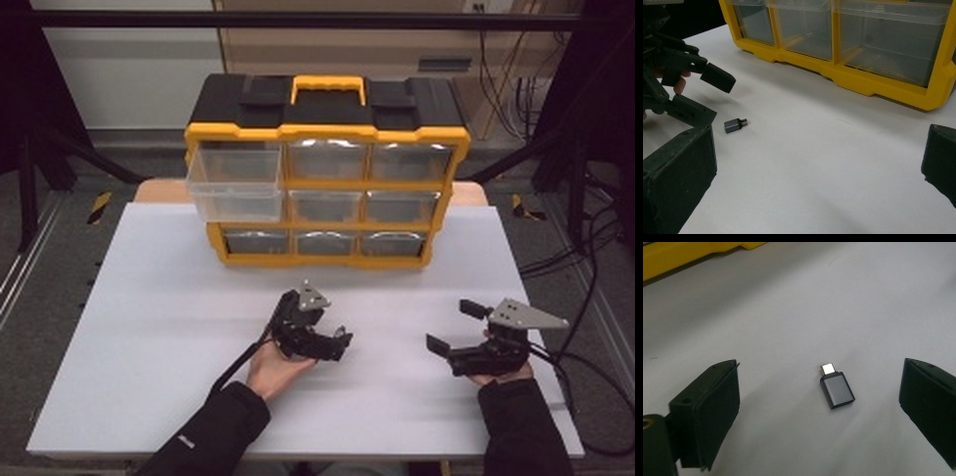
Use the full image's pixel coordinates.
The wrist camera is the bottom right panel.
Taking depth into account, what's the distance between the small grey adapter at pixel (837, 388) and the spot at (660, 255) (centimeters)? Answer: Around 14.4 cm.
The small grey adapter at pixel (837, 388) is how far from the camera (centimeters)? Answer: Around 12.1 cm.
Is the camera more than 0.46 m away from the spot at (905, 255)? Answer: No.
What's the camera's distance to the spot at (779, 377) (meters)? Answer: Around 0.126 m.
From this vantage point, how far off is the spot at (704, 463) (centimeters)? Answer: Around 6.5 cm.
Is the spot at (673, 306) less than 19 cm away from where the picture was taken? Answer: Yes.
